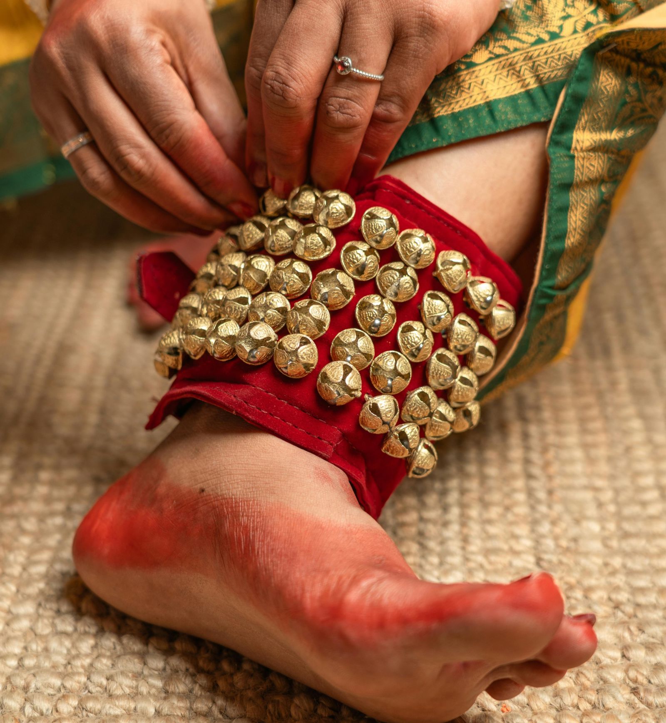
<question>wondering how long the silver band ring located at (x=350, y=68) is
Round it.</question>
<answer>approx. 2 cm</answer>
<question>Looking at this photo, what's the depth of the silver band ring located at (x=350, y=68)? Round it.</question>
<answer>approx. 40 cm</answer>
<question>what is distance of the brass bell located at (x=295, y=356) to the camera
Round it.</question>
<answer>approx. 39 cm</answer>
